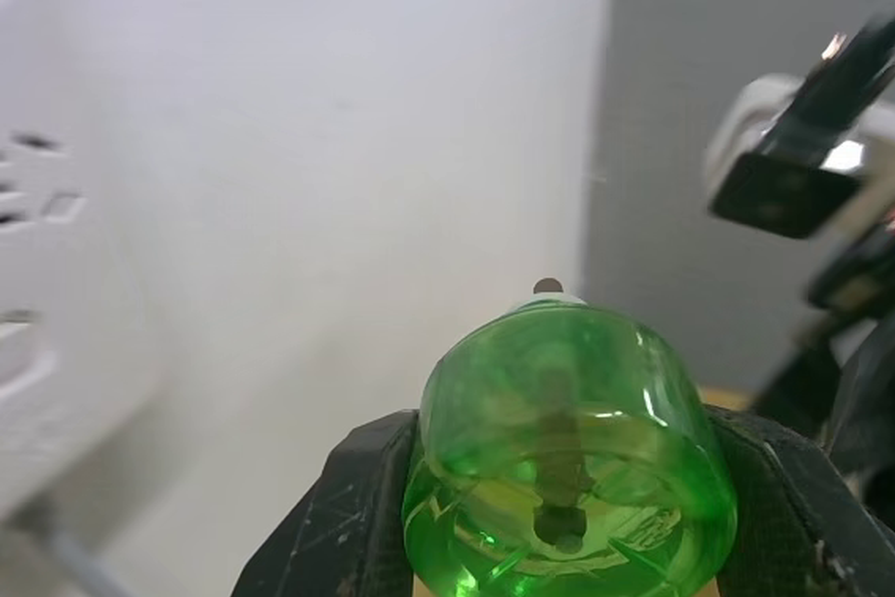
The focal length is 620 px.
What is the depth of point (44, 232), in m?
0.138
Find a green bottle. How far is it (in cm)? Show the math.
Pixel: (570, 501)
Edge pixels: (412, 464), (723, 464)
Span in the image = 723 - 412 = 311 px
True span ≈ 3.9 cm
Depth = focal length · true span / span in the image = 620 · 3.9 / 311 = 7.8 cm
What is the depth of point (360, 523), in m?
0.069
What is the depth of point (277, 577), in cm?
6.4
